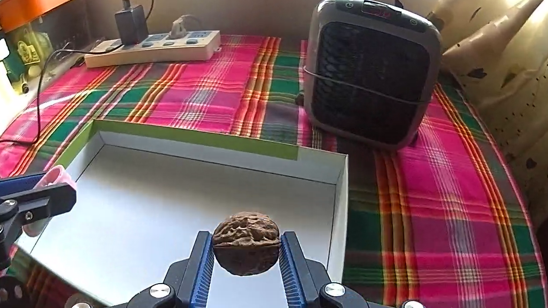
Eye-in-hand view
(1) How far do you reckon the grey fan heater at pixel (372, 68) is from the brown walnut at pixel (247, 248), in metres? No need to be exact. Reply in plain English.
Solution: From the grey fan heater at pixel (372, 68) to the brown walnut at pixel (247, 248) it is 0.17 metres.
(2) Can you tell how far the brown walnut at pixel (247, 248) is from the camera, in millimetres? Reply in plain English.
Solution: The brown walnut at pixel (247, 248) lies at roughly 106 millimetres from the camera.
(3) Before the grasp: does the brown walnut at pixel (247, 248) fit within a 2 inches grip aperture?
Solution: yes
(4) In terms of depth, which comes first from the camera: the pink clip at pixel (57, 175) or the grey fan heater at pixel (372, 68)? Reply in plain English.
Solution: Checking the pink clip at pixel (57, 175) against the grey fan heater at pixel (372, 68), the one with less depth is the pink clip.
